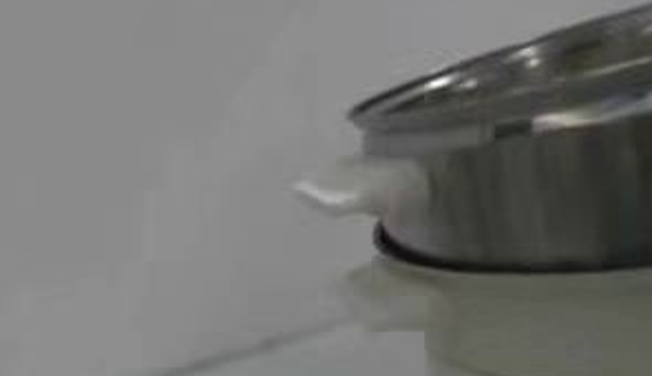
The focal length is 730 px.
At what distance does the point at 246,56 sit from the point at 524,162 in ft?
1.391

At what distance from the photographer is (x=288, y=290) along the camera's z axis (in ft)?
2.328

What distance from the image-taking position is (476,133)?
30.7 centimetres

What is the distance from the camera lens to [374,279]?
0.380 metres

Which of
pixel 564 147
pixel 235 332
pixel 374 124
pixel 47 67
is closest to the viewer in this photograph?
pixel 564 147

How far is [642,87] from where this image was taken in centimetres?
27.2

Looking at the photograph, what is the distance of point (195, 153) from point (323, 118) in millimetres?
123

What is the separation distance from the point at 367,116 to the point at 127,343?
418 mm

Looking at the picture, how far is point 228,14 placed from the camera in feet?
2.200

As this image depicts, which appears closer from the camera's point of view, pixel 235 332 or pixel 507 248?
pixel 507 248

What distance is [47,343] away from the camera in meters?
0.665

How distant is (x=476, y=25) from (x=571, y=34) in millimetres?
202

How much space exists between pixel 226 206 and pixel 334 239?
0.358ft

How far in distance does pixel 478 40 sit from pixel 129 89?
323mm

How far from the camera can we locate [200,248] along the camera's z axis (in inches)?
27.06

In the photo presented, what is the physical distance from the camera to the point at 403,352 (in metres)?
0.618

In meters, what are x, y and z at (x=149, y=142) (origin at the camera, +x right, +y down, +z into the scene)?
(-0.164, -0.043, 0.667)

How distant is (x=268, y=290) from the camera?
706 mm

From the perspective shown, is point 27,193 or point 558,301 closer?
point 558,301

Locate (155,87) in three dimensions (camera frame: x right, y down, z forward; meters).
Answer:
(-0.156, -0.092, 0.663)

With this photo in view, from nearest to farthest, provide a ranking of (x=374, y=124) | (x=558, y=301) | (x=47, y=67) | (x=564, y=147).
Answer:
1. (x=564, y=147)
2. (x=558, y=301)
3. (x=374, y=124)
4. (x=47, y=67)

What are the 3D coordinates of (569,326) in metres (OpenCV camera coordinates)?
(0.093, 0.055, 0.307)

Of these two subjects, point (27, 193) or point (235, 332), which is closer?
point (27, 193)
